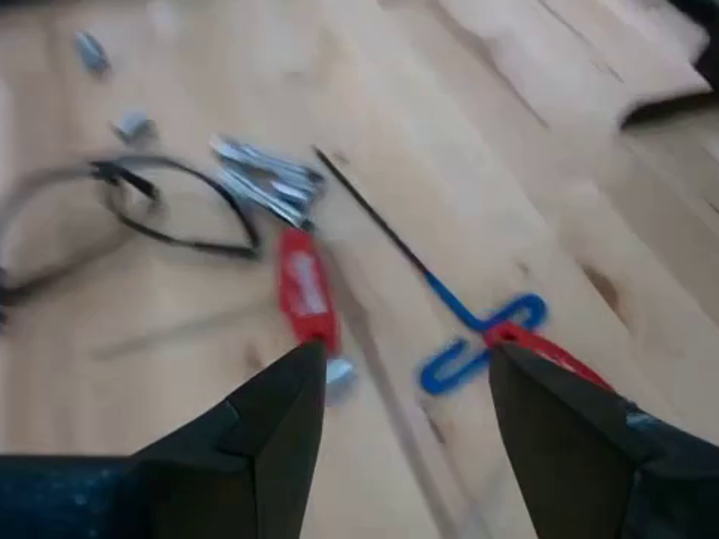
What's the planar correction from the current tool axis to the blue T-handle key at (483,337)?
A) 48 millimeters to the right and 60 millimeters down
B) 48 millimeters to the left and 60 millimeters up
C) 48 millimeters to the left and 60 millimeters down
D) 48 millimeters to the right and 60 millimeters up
A)

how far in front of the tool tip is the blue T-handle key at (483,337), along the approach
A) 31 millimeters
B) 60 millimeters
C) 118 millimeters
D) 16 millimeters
C)

